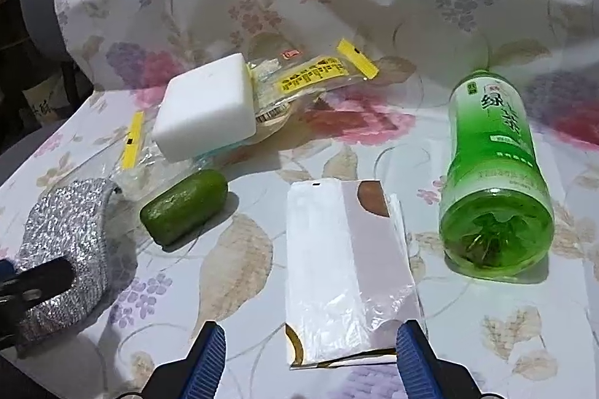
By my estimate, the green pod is 228 millimeters from the camera.
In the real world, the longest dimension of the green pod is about 62 millimeters.
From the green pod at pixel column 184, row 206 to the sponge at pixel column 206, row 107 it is 73 millimeters.
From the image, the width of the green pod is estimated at 33 millimeters.
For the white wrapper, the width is 71 millimeters.
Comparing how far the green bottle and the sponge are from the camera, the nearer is the green bottle.
